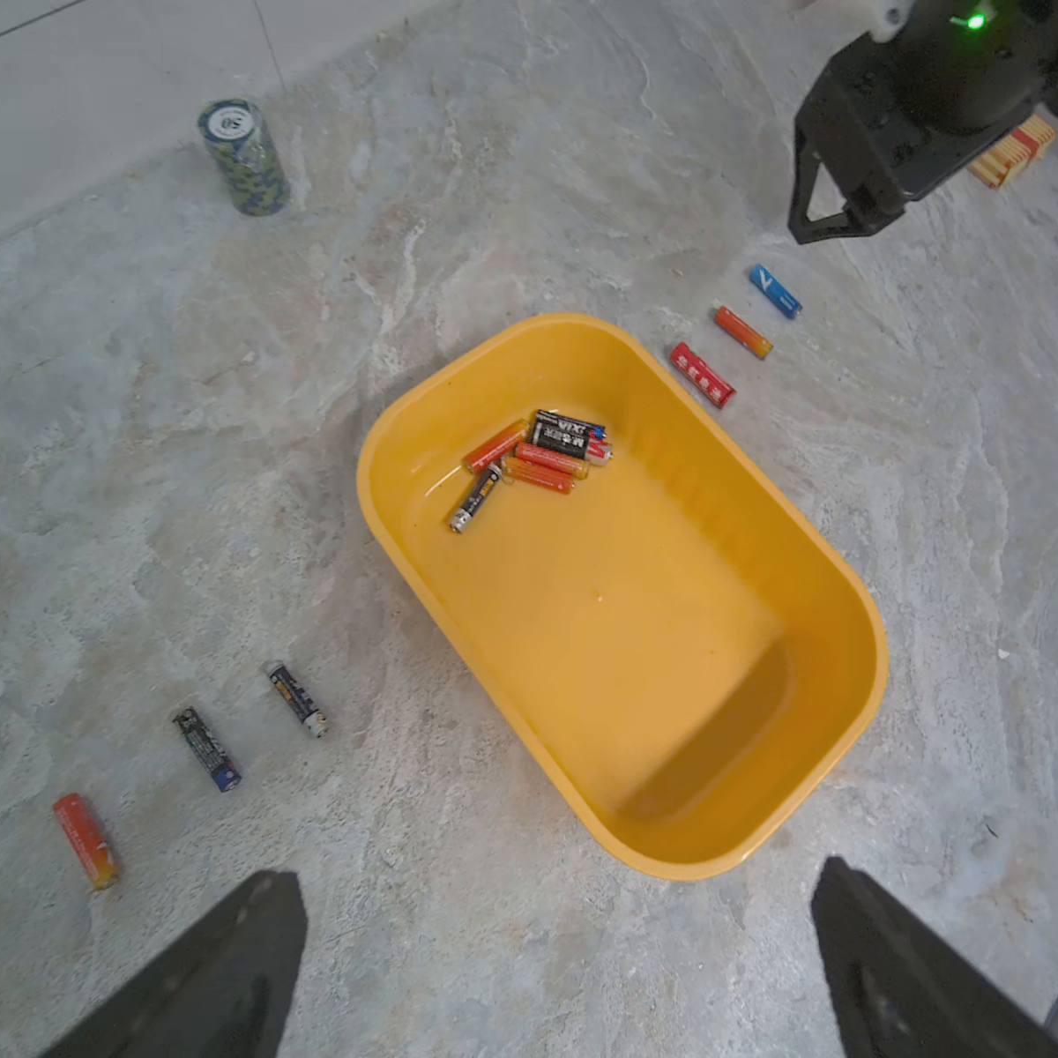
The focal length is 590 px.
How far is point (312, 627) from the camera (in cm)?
30.7
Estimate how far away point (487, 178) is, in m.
0.417
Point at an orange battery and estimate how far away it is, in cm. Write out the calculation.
Pixel: (71, 809)
Edge pixels: (64, 796), (110, 883)
Span in the image = sqrt((110 - 64)^2 + (883 - 796)^2) = 98 px
True span ≈ 4.2 cm
Distance from the camera = focal length * true span / span in the image = 590 * 4.2 / 98 = 25.3 cm
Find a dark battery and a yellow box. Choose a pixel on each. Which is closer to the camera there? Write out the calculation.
Dark battery: at (195, 733), depth ≈ 27.9 cm
Yellow box: at (666, 629), depth ≈ 32.0 cm
Comparison: 27.9 < 32.0
Answer: dark battery
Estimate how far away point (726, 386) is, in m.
0.369
